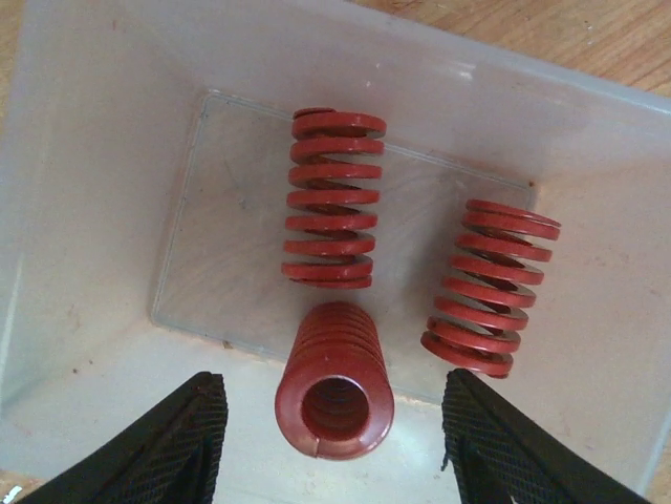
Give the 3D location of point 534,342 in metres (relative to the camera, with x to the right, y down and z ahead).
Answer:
(0.078, 0.036, 0.156)

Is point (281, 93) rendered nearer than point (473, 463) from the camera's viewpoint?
No

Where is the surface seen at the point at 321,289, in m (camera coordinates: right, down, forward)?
(-0.004, 0.015, 0.153)

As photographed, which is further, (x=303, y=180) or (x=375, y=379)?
(x=303, y=180)

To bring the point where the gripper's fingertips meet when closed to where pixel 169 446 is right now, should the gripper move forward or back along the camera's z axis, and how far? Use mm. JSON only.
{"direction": "back", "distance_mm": 29}

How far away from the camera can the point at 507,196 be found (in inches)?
5.88

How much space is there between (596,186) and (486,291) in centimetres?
6.8

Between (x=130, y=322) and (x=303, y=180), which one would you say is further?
(x=130, y=322)

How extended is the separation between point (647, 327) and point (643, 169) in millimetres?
60

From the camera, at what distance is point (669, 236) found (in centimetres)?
15.1

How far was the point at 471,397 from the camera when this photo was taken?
0.077 m

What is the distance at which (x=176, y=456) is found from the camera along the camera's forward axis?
0.227ft

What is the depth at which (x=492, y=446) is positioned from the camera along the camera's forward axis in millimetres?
68

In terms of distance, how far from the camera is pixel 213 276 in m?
0.153

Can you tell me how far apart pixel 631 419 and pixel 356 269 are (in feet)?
0.431

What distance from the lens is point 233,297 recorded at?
15.4 cm

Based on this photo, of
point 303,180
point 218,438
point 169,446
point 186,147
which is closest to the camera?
point 169,446

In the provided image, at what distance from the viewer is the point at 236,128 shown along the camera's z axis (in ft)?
0.480

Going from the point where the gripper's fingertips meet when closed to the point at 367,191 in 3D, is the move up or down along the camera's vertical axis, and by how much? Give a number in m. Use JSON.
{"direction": "up", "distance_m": 0.050}

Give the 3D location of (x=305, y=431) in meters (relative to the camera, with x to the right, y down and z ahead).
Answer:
(-0.006, 0.044, 0.100)

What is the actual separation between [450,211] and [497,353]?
0.053m

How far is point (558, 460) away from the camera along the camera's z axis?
5.6cm

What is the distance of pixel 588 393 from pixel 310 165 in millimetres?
139

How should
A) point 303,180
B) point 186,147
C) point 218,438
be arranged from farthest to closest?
point 186,147, point 303,180, point 218,438

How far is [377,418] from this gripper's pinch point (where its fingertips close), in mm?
14

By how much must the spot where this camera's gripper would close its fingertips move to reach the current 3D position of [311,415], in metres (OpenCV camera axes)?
(-0.006, 0.009, 0.007)

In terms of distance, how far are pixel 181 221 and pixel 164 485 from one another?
101 millimetres
